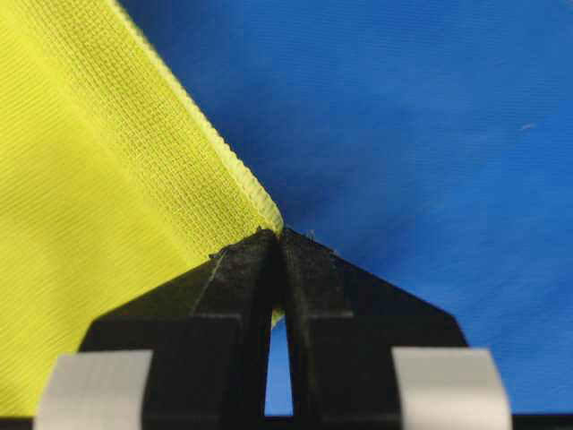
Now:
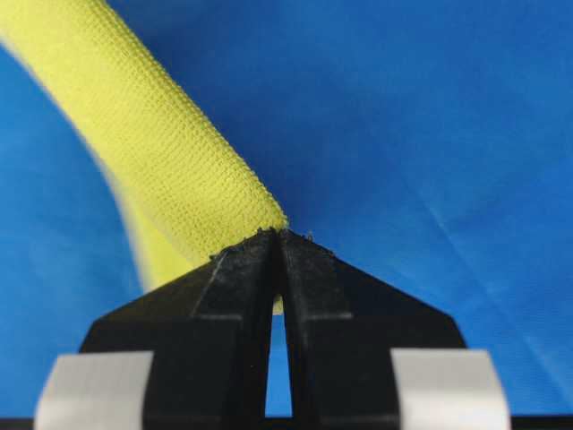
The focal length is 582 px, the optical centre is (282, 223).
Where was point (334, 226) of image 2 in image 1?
hidden
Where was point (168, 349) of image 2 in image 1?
on the gripper
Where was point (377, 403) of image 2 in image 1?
on the gripper
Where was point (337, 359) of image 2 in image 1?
on the gripper
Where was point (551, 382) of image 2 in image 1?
out of view
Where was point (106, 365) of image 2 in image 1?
on the gripper
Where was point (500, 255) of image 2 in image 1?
hidden
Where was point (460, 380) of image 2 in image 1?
on the gripper
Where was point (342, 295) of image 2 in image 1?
on the gripper
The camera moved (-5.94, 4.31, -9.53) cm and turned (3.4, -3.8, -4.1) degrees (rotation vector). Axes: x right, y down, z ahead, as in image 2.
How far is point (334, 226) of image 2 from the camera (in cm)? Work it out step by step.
Match in image 1: hidden, so can't triangulate
Estimated depth ≈ 29.5 cm
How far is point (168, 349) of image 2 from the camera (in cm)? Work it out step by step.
Match in image 1: it moves with the camera, so can't triangulate
Estimated depth ≈ 7.9 cm
